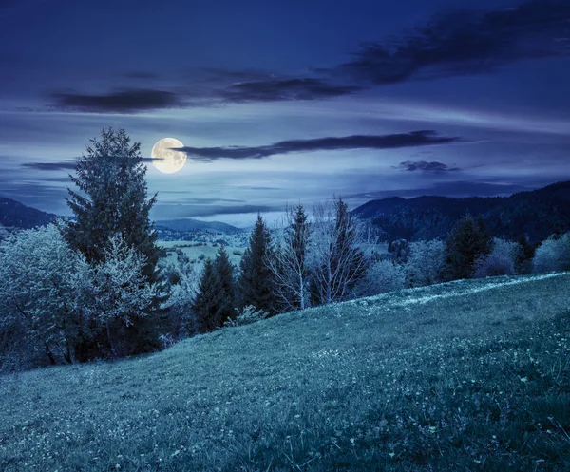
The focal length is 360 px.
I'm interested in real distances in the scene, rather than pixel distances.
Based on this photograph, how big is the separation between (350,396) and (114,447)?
518cm

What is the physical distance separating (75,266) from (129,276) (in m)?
5.92

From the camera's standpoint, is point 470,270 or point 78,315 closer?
point 78,315

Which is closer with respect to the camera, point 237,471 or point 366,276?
point 237,471

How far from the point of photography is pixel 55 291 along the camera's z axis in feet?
108

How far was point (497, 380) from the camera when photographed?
22.6 feet

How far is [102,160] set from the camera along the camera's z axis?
122 ft

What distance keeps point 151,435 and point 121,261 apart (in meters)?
27.4

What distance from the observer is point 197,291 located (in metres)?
64.1

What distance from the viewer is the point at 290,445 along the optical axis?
556 cm

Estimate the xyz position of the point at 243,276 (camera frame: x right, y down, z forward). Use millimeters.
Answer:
(-6850, 6772, 59875)

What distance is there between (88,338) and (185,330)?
3564 centimetres

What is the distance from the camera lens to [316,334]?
24297mm

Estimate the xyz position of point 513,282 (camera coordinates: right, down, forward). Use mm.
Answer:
(21309, 4341, 33688)

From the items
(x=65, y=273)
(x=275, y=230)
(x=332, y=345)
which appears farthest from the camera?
(x=275, y=230)

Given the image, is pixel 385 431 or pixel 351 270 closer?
pixel 385 431

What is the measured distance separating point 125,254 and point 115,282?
3493 mm

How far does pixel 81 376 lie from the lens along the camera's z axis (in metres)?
23.4

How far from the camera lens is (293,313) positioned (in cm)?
3412

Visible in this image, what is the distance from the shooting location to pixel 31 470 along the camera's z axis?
7.09m

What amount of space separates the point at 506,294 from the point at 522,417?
24.2m

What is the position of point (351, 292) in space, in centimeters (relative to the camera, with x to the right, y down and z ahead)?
(1044, 901, 5712)

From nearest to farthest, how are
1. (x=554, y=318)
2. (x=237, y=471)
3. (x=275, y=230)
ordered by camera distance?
(x=237, y=471)
(x=554, y=318)
(x=275, y=230)
